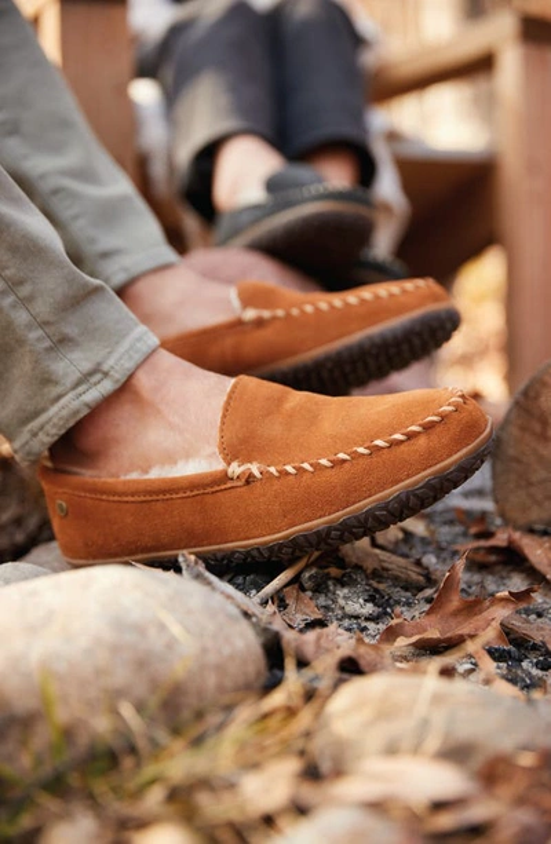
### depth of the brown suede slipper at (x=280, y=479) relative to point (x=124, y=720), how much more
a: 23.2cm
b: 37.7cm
a

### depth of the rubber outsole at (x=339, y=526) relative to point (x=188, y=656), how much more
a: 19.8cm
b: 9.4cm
a

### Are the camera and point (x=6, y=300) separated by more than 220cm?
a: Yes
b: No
b

